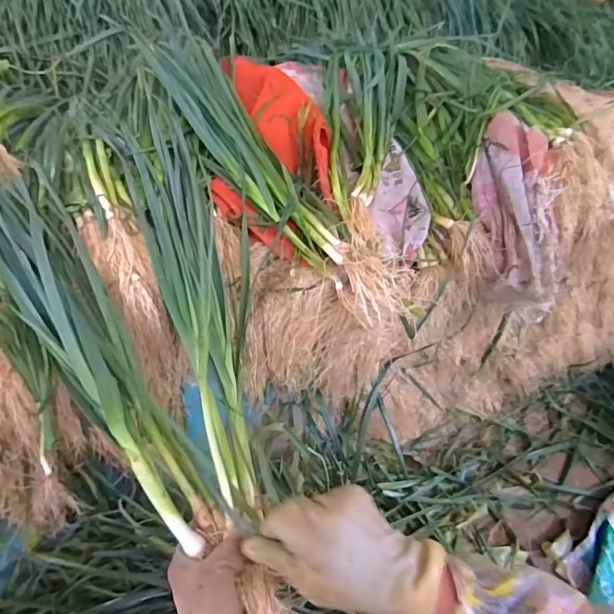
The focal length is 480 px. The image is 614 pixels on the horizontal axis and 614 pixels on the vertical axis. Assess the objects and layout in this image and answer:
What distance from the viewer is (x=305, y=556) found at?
34.6cm

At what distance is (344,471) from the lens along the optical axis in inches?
32.15

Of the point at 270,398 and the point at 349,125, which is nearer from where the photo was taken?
the point at 270,398

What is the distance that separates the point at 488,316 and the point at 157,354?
62.1 centimetres

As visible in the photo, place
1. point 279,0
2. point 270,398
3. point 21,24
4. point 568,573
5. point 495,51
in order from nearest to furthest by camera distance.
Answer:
1. point 270,398
2. point 568,573
3. point 21,24
4. point 279,0
5. point 495,51

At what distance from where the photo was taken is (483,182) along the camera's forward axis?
0.736 m

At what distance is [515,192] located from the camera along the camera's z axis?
662mm

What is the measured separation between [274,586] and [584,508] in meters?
0.848

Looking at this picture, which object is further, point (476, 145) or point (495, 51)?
point (495, 51)

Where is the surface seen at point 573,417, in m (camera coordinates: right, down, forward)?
(0.631, 0.261, 1.125)

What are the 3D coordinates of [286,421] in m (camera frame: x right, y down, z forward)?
(-0.033, 0.180, 0.748)

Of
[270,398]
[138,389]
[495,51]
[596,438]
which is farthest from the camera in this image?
[495,51]

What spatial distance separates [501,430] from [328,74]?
82.6cm

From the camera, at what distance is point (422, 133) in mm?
804

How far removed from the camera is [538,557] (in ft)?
2.966

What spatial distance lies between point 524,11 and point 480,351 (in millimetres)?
1405

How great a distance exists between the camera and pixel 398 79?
34.59 inches

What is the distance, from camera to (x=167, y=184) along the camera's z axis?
0.653 metres

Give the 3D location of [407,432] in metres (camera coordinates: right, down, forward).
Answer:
(0.212, 0.264, 1.001)

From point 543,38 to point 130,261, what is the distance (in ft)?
6.163

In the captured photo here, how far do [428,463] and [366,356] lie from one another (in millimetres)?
424

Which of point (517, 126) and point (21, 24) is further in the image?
point (21, 24)

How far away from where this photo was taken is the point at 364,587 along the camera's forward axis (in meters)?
0.342
